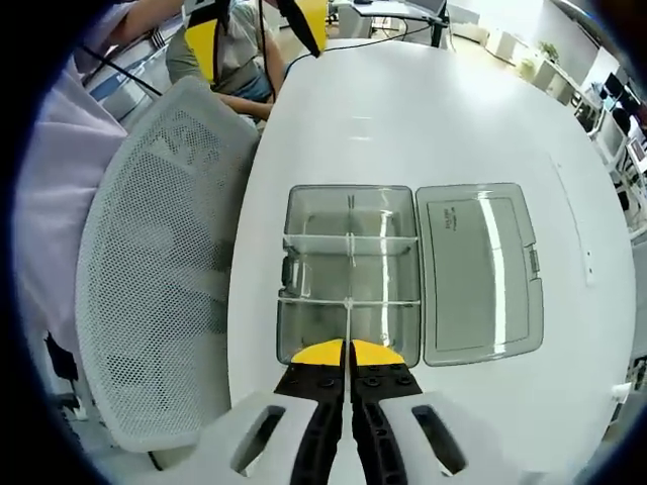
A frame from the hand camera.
I want to know how far point (347, 221) is from the camera. Roughly is fine.
approximately 23 cm
Point (299, 103) — depth? Roughly is fine.
approximately 31 cm
how far away is the white table seen at (403, 122) from the camera in this shot
Roughly is fine.
approximately 28 cm
Give me the depth of point (477, 275). Roughly is fine.
approximately 15 cm
